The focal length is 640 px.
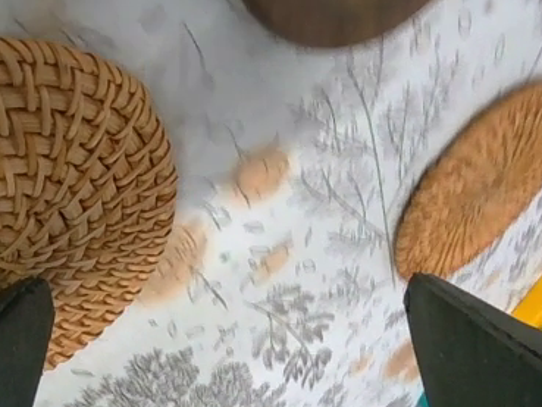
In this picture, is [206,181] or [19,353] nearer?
[19,353]

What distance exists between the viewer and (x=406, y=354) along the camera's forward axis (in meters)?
0.384

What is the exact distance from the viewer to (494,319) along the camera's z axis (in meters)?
0.111

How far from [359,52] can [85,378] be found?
0.419 ft

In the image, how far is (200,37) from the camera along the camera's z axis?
0.142 m

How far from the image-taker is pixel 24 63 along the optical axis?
0.376ft

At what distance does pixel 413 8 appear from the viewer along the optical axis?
0.565ft

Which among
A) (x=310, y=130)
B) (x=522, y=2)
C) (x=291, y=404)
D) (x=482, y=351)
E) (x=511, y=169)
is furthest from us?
(x=291, y=404)

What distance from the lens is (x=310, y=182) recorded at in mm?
206

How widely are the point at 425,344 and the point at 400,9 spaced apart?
0.087 meters

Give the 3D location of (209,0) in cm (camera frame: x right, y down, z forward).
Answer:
(-1.4, -4.4, 13.7)

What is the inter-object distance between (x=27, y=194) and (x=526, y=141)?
0.222 m

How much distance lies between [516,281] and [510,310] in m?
0.048

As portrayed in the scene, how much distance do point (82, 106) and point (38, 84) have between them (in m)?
0.011

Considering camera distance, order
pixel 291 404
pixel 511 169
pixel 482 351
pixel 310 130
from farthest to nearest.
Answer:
pixel 291 404, pixel 511 169, pixel 310 130, pixel 482 351

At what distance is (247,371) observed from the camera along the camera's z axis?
0.262 metres

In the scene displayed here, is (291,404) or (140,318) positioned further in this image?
(291,404)

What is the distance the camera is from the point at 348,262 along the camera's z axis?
258mm

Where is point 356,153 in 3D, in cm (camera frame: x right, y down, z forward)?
(2.8, -1.6, 21.2)

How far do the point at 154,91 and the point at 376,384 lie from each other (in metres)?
0.289

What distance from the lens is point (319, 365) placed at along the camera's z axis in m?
0.306

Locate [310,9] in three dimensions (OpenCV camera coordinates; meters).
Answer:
(0.009, -0.045, 0.148)
